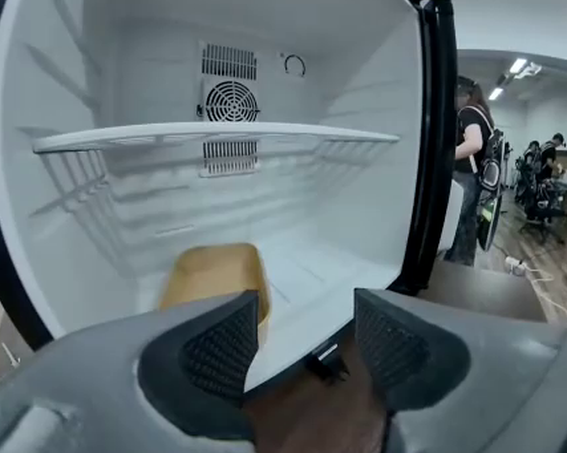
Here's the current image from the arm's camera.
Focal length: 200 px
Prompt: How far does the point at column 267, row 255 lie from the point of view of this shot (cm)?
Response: 36.8 centimeters

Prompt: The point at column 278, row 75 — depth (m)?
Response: 0.288 meters

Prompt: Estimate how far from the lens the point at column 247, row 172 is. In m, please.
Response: 0.328 meters

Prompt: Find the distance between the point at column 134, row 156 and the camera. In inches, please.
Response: 8.9 inches

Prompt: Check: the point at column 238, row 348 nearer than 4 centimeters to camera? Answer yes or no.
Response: no

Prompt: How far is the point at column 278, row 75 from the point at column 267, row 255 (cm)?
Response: 32.2 centimeters

